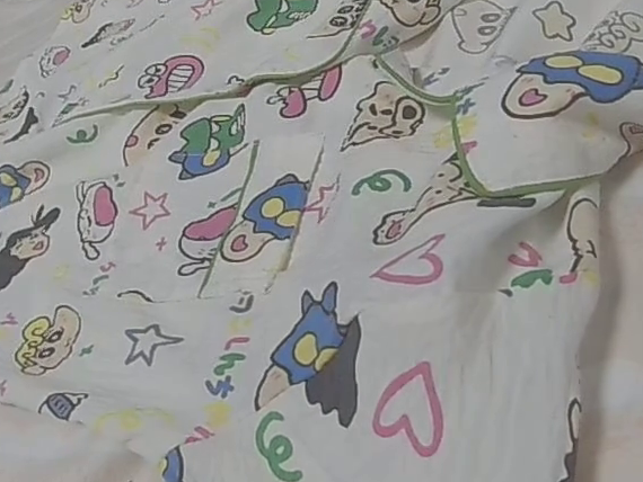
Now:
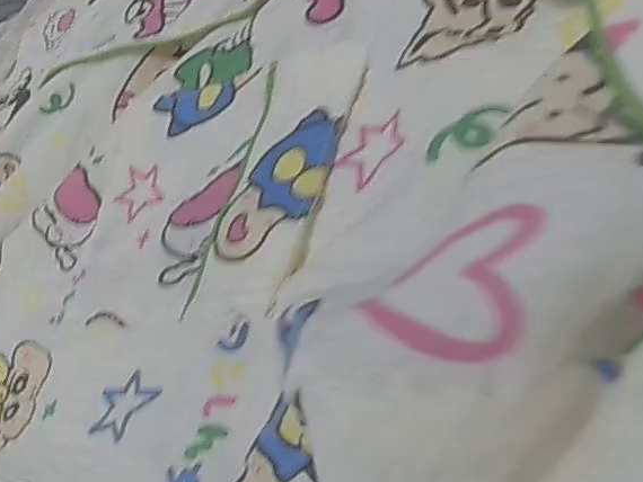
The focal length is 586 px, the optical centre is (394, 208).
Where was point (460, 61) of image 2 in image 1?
[377, 146]
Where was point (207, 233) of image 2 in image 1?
[214, 245]
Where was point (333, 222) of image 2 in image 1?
[306, 241]
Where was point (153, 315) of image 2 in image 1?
[175, 294]
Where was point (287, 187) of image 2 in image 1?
[272, 221]
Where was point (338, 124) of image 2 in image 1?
[305, 185]
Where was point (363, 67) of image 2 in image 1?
[320, 150]
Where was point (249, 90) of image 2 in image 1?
[240, 156]
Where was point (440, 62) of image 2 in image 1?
[365, 145]
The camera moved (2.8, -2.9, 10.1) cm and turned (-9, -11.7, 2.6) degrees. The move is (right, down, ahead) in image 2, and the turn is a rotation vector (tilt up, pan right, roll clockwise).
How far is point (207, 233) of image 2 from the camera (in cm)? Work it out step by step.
In image 1: (214, 245)
Lens distortion: small
Without the rotation = (214, 245) rotated by (9, 11.7, -2.6) degrees = (339, 158)
Disparity in x = 339 - 207 = 132 px
Pixels from centre = 339 - 394 = -55 px
Depth = (focal length * move right - pixels from centre * move ahead) / disparity = (586 * 2.8 - (-55) * 10.1) / 132 = (1640.8 - (-555.5)) / 132 = 2196.3 / 132 = 16.6 cm
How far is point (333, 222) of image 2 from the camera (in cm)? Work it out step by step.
In image 1: (306, 241)
Lens distortion: small
Without the rotation = (306, 241) rotated by (9, 11.7, -2.6) degrees = (426, 150)
Disparity in x = 426 - 333 = 93 px
Pixels from centre = 426 - 394 = 32 px
Depth = (focal length * move right - pixels from centre * move ahead) / disparity = (586 * 2.8 - 32 * 10.1) / 93 = (1640.8 - 323.2) / 93 = 1317.6 / 93 = 14.2 cm
